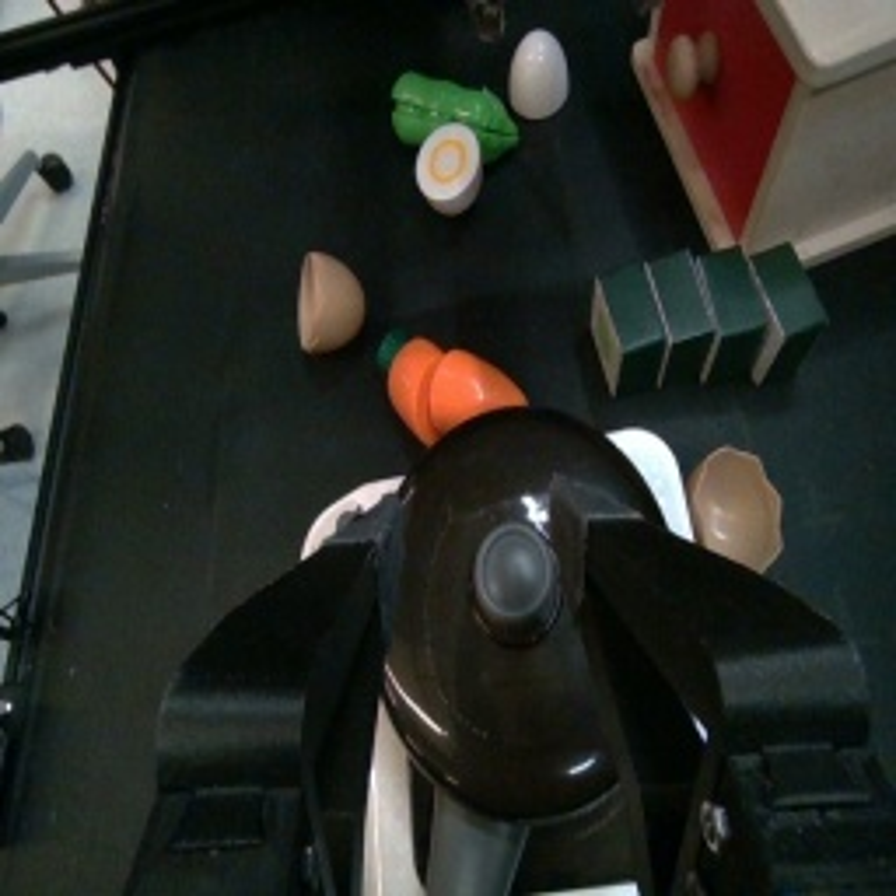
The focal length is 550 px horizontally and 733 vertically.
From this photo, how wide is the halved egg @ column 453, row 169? 3.9 cm
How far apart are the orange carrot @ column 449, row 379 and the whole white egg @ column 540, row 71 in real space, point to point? 17.7 cm
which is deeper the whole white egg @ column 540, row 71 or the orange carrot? the whole white egg
